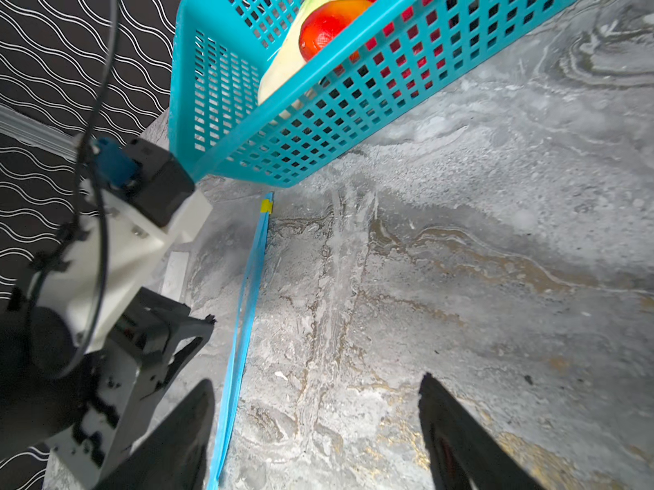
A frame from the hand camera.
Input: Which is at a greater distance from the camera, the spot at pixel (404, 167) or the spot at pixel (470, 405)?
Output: spot at pixel (404, 167)
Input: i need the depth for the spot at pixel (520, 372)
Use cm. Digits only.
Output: 15.4
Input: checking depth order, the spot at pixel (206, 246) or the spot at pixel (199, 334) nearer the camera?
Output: spot at pixel (199, 334)
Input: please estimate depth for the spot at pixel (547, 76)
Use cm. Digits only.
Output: 17.8
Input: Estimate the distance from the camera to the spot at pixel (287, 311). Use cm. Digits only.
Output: 25.0
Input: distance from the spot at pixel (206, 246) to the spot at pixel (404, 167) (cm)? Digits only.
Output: 25.4
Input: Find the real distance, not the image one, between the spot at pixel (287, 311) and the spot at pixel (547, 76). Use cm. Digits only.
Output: 24.8
